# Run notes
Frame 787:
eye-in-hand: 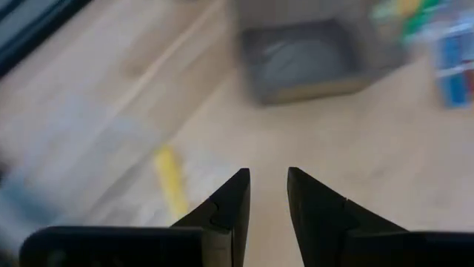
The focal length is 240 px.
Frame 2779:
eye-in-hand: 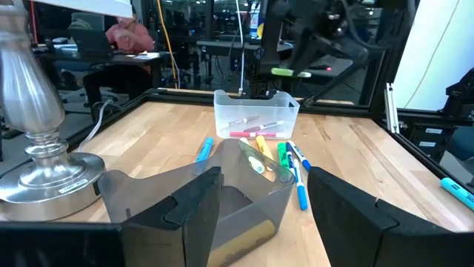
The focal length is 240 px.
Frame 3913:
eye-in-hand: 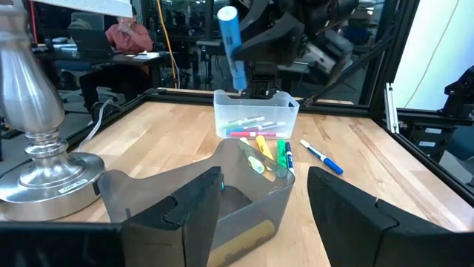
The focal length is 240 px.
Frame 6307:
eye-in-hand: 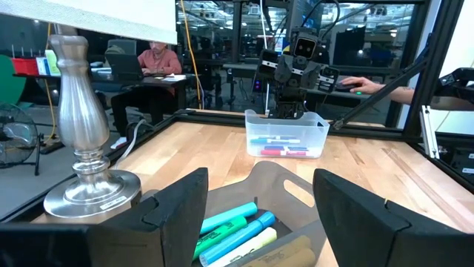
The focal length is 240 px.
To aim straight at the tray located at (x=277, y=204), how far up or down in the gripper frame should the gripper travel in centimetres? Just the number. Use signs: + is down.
+16.4
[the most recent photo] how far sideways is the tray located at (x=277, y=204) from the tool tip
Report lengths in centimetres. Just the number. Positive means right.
+4.8
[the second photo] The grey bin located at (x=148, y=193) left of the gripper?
yes
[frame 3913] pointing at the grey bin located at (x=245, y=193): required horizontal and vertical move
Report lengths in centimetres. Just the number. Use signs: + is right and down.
(-0.2, +15.6)
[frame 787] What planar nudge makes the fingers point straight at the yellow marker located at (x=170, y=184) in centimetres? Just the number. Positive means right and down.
(-10.0, +11.1)
